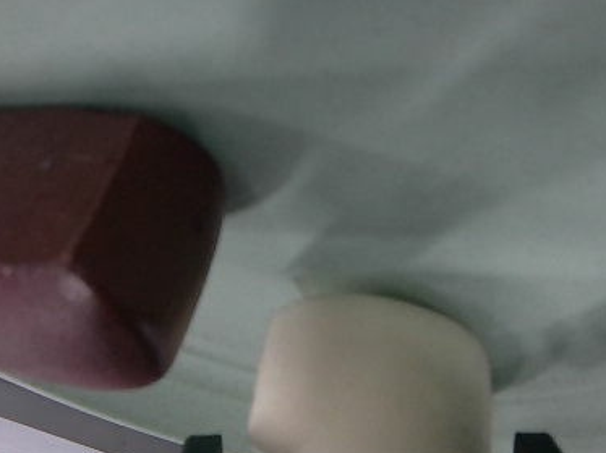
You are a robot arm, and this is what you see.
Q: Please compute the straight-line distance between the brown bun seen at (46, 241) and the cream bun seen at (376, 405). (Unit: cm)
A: approx 7.0 cm
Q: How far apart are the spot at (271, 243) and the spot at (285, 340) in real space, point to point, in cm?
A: roughly 2.1 cm
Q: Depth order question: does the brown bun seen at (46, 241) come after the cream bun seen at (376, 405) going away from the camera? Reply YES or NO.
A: NO
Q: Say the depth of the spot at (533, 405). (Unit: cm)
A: Looks like 17.9 cm.
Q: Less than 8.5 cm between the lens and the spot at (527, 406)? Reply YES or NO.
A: NO
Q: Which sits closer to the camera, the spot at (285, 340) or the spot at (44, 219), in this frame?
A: Going with the spot at (44, 219).
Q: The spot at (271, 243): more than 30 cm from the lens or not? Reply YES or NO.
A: NO
